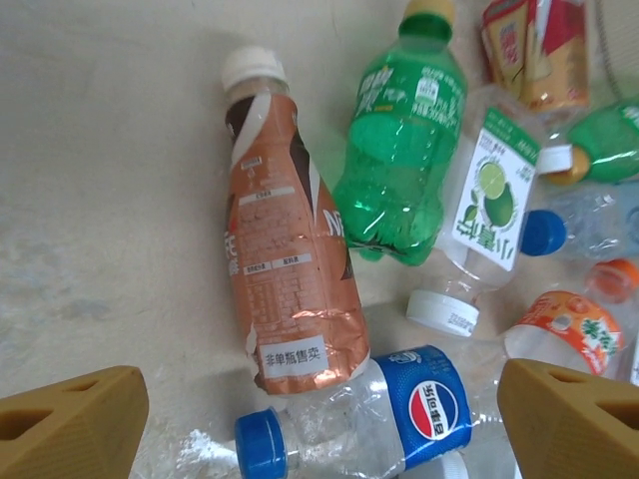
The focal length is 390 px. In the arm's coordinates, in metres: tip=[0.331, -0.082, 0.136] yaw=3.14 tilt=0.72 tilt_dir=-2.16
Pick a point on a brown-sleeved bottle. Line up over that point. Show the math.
Brown-sleeved bottle: pixel (290, 289)
Where the gripper would land: (217, 329)
Error right in the image ≈ 0.017 m
Error up in the image ≈ 0.021 m
Image right, in the arm's axes = (cos(yaw), sin(yaw)) = (cos(3.14), sin(3.14)) = (-1.000, 0.002)
Image up, in the arm's axes = (-sin(yaw), cos(yaw)) = (-0.002, -1.000)
Move = error right × image right + error up × image up = 0.017 × (-1.000, 0.002) + 0.021 × (-0.002, -1.000) = (-0.017, -0.021) m
Goal = tip + move = (0.331, -0.082) + (-0.017, -0.021) = (0.314, -0.103) m
Distance to move = √((-0.017)² + (-0.021)²) = 0.027 m
Lined up already (within 0.02 m)? 0.027 ≥ 0.02, so no
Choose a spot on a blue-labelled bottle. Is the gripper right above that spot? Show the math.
Blue-labelled bottle: pixel (384, 419)
Where the gripper would land: (217, 329)
Error right in the image ≈ 0.072 m
Error up in the image ≈ -0.042 m
Image right, in the arm's axes = (cos(yaw), sin(yaw)) = (cos(3.14), sin(3.14)) = (-1.000, 0.002)
Image up, in the arm's axes = (-sin(yaw), cos(yaw)) = (-0.002, -1.000)
Move = error right × image right + error up × image up = 0.072 × (-1.000, 0.002) + (-0.042) × (-0.002, -1.000) = (-0.072, 0.042) m
Goal = tip + move = (0.331, -0.082) + (-0.072, 0.042) = (0.259, -0.040) m
Distance to move = √((-0.072)² + 0.042²) = 0.083 m
Lined up (within 0.02 m)? 0.083 ≥ 0.02, so no
